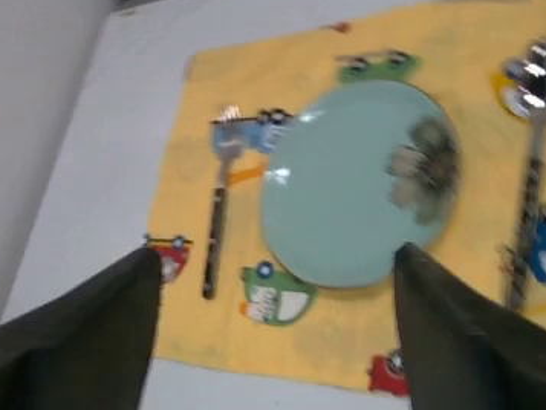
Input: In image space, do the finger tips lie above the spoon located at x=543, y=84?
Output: No
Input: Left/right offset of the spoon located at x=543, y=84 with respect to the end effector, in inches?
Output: Right: 7.8 in
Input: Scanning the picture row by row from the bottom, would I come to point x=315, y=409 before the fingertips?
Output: Yes
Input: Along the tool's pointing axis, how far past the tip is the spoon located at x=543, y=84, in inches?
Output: 10.8 in
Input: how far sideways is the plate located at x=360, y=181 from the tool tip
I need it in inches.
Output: Right: 2.5 in
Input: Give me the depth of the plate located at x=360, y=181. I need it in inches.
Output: 21.3 in
